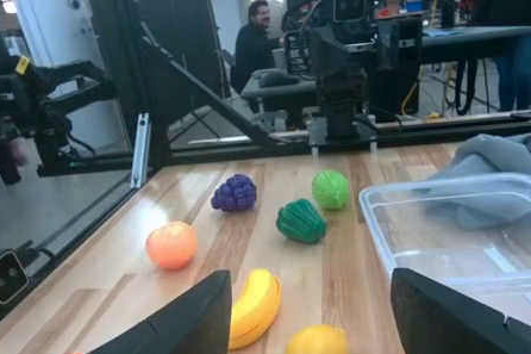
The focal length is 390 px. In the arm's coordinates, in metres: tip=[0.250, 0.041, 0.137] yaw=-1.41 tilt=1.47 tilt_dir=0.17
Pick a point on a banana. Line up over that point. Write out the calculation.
Banana: pixel (256, 305)
Where the gripper would land: below the picture
Error right in the picture ≈ -0.036 m
Error up in the picture ≈ 0.159 m
Picture right, in the arm's axes = (cos(yaw), sin(yaw)) = (cos(-1.41), sin(-1.41)) = (0.160, -0.987)
Picture up, in the arm's axes = (-sin(yaw), cos(yaw)) = (0.987, 0.160)
Move = error right · picture right + error up · picture up = -0.036 · (0.160, -0.987) + 0.159 · (0.987, 0.160) = (0.151, 0.061) m
Target = tip + move = (0.250, 0.041) + (0.151, 0.061) = (0.401, 0.102) m
Distance to move = √(0.151² + 0.061²) = 0.163 m
Lined up already (within 0.02 m)? 0.163 ≥ 0.02, so no
